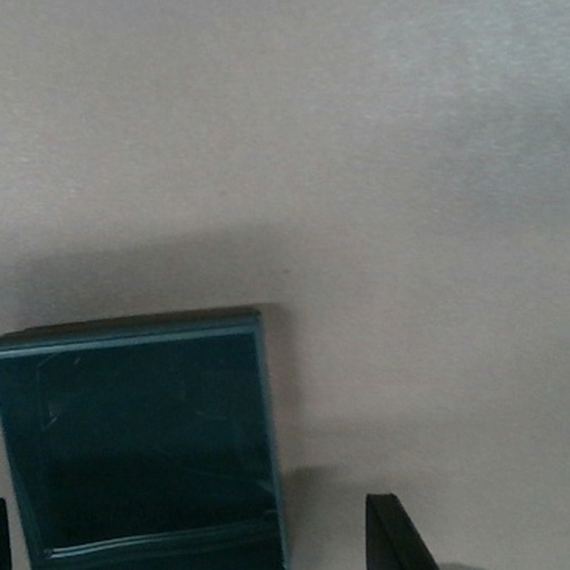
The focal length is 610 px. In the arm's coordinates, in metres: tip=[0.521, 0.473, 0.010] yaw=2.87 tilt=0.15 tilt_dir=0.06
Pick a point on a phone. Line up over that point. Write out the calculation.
Phone: at (142, 459)
Where the gripper would land: (187, 507)
Error right in the picture ≈ -0.011 m
Error up in the picture ≈ 0.016 m
Picture right, in the arm's axes = (cos(yaw), sin(yaw)) = (cos(2.87), sin(2.87)) = (-0.963, 0.268)
Picture up, in the arm's axes = (-sin(yaw), cos(yaw)) = (-0.268, -0.963)
Move = error right × picture right + error up × picture up = -0.011 × (-0.963, 0.268) + 0.016 × (-0.268, -0.963) = (0.006, -0.018) m
Goal = tip + move = (0.521, 0.473) + (0.006, -0.018) = (0.527, 0.455) m
Distance to move = √(0.006² + (-0.018)²) = 0.019 m
Lined up to begin with (within 0.02 m)? 0.019 < 0.02, so yes
